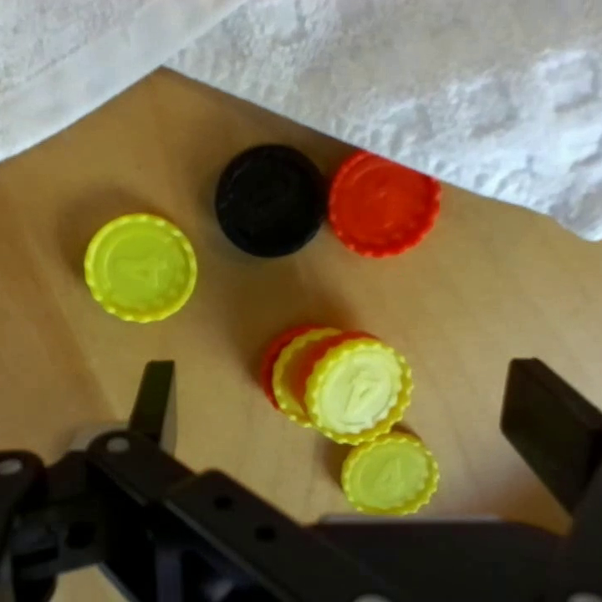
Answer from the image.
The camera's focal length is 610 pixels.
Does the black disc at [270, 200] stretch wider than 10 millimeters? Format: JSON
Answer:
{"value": true}
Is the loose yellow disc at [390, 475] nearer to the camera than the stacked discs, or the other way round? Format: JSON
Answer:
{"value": "stacked discs"}
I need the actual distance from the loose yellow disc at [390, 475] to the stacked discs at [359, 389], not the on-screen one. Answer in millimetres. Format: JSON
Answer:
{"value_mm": 46}
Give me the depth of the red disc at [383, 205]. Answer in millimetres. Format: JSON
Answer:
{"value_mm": 173}
